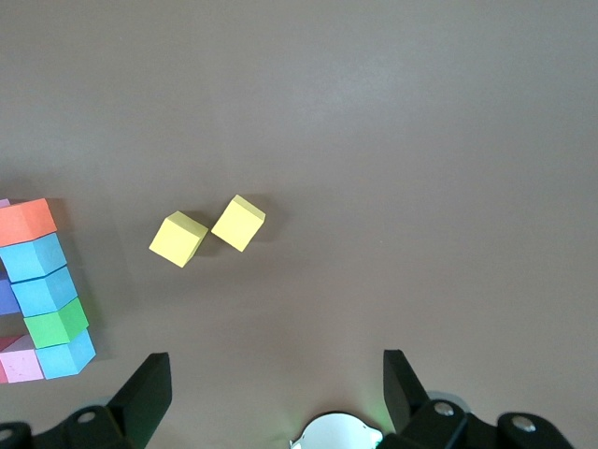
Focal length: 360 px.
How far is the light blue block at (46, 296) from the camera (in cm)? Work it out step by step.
True size ≈ 6.2 cm
Edge pixels: (40, 277), (51, 312)
Size in pixels = √((51 − 40)² + (312 − 277)²) = 37 px
Depth = focal length × true size ÷ size in pixels = 360 × 6.2 ÷ 37 = 60.3 cm
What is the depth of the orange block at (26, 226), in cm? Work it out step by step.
True size ≈ 6.1 cm
Edge pixels: (21, 203), (29, 240)
Size in pixels = √((29 − 21)² + (240 − 203)²) = 38 px
Depth = focal length × true size ÷ size in pixels = 360 × 6.1 ÷ 38 = 57.8 cm
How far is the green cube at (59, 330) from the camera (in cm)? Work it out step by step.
True size ≈ 5.6 cm
Edge pixels: (52, 312), (64, 342)
Size in pixels = √((64 − 52)² + (342 − 312)²) = 32 px
Depth = focal length × true size ÷ size in pixels = 360 × 5.6 ÷ 32 = 63.0 cm
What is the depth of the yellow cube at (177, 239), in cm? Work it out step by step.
True size ≈ 7.5 cm
Edge pixels: (166, 258), (190, 218)
Size in pixels = √((190 − 166)² + (258 − 218)²) = 47 px
Depth = focal length × true size ÷ size in pixels = 360 × 7.5 ÷ 47 = 57.4 cm
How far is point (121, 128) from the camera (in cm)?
59.4
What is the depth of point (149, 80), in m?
0.58
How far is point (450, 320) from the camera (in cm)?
68.1
